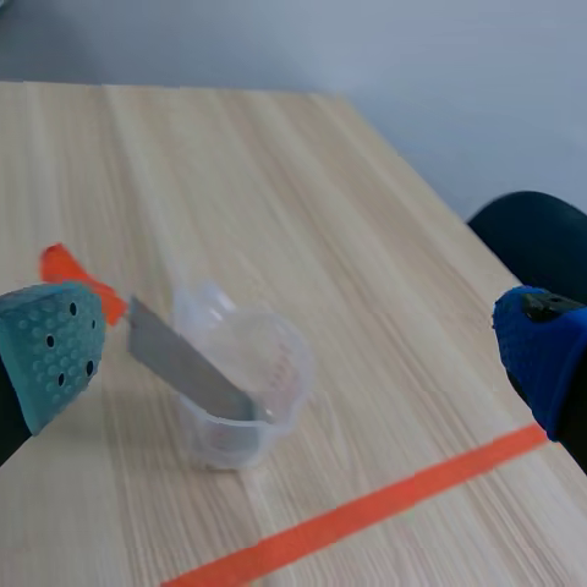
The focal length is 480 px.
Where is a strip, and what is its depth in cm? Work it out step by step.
Pixel: (251, 563)
Opposite edges: (351, 501), (362, 528)
Span in the image = √((362 − 351)² + (528 − 501)²) = 29 px
Actual span ≈ 1.9 cm
Depth = focal length × actual span ÷ span in the image = 480 × 1.9 ÷ 29 = 31.4 cm
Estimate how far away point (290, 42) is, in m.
0.787
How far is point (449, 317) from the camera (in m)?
0.505
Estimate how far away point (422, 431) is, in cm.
39.8
